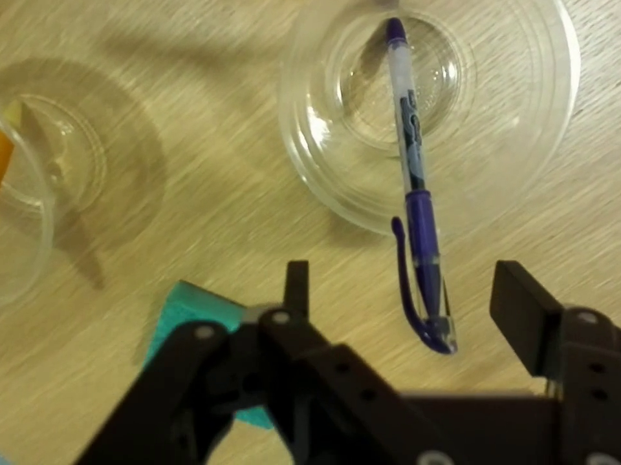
Seen from the camera, point 176,433 lies at a depth of 85mm.
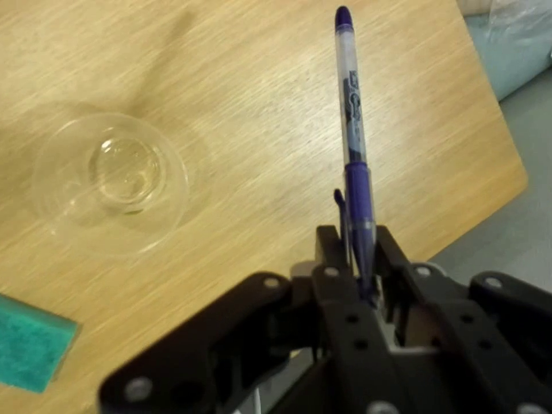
Seen from the camera, point 219,76 lies at a depth of 341mm.
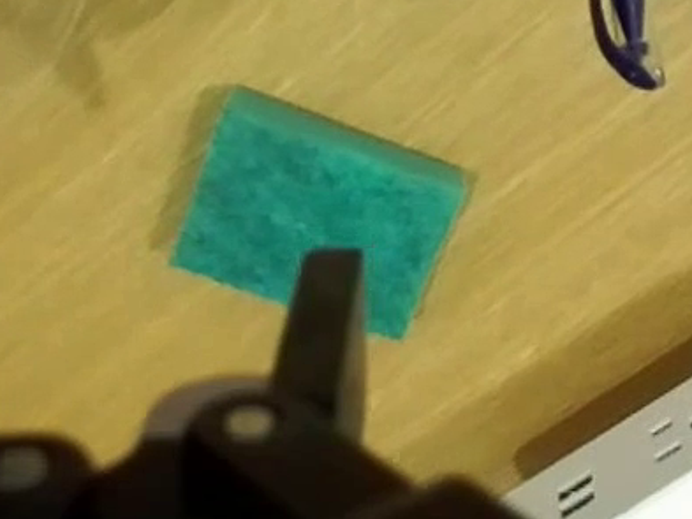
Seen from the camera, point 416,282 lies at a depth of 427mm.
